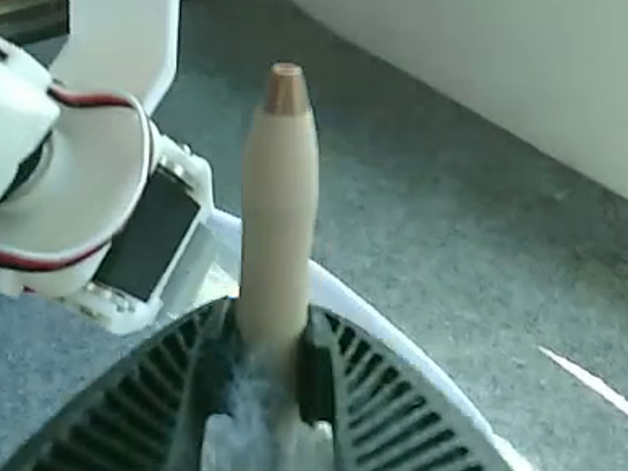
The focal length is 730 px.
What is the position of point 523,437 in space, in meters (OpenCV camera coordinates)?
(0.111, 0.107, 0.397)

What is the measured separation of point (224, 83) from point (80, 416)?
1.856ft

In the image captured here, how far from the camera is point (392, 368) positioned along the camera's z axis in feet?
0.365

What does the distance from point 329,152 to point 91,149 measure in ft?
1.331

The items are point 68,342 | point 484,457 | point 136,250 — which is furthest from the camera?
point 68,342

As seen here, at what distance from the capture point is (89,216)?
16.6 centimetres

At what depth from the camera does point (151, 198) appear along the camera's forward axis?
0.184 m

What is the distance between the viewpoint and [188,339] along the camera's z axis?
0.388ft

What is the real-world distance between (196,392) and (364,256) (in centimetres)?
38.4

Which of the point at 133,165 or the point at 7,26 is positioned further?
the point at 7,26

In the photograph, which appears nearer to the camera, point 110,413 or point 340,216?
point 110,413

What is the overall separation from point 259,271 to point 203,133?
1.575 feet

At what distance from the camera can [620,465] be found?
38.8cm

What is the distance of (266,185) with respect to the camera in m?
0.111

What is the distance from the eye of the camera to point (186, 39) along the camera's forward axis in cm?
68.9

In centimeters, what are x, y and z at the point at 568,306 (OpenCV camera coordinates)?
(16.0, 4.4, 46.4)

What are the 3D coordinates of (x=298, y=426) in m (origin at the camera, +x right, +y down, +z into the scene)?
(-0.003, 0.032, 0.126)

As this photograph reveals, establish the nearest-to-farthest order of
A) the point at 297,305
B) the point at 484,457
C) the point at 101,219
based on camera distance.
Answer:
the point at 484,457 → the point at 297,305 → the point at 101,219

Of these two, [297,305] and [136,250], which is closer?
[297,305]

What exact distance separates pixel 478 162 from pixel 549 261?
4.31 inches

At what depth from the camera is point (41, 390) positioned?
40.7 centimetres

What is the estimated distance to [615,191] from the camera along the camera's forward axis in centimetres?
54.7

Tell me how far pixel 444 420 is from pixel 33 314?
39.3 centimetres
